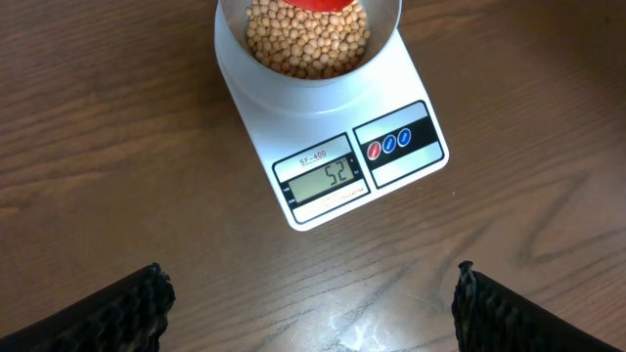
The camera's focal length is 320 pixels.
Where does the display sit laterally compared with the fingertips?
right: 13 mm
Where's the scale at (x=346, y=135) relative to the claw, left or right?
right
Would the gripper still be short of the display after advancing 300 mm in the direction it points?
no
After a 100 mm push forward along its pointing axis, is the end effector still shy of the scale?
yes
